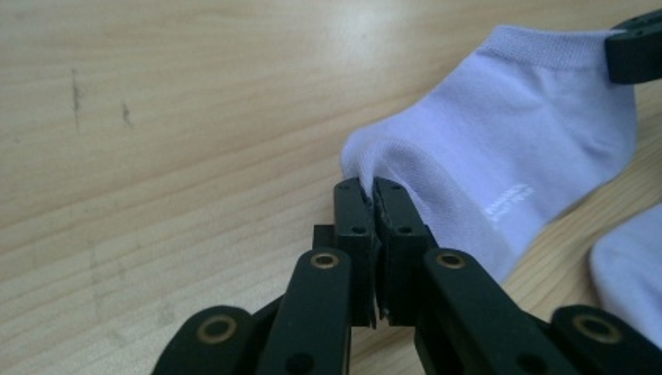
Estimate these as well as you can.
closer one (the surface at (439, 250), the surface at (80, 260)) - the surface at (439, 250)
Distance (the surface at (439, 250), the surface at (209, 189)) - 11 centimetres
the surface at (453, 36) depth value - 22 centimetres
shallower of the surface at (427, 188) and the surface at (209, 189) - the surface at (427, 188)
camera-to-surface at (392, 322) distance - 8 centimetres
